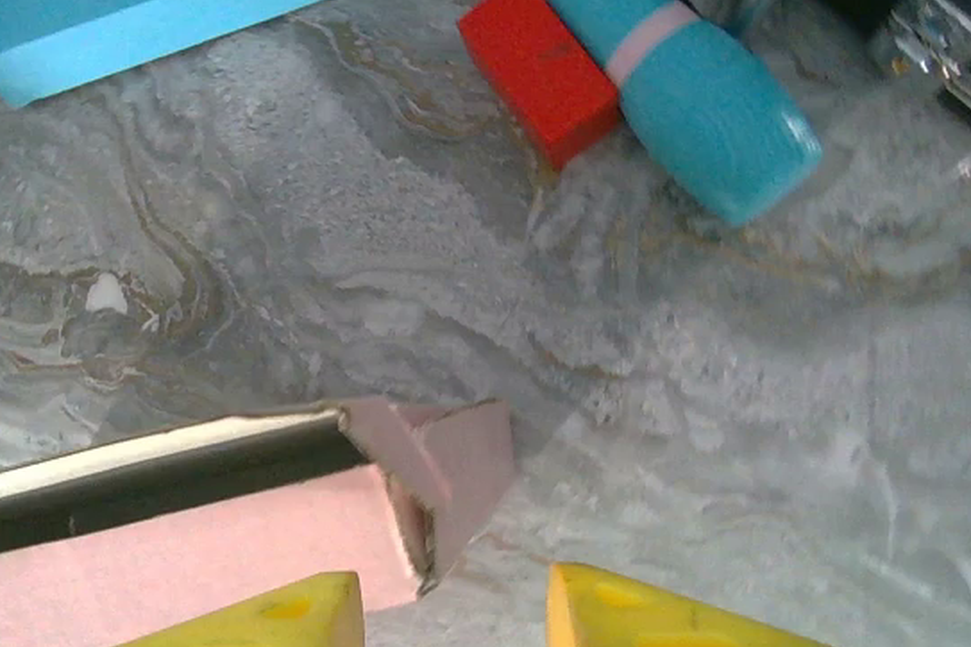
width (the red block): 0.031 m.
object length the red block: 0.064 m.
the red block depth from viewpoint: 0.242 m.
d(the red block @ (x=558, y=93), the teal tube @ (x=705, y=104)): 0.050 m.
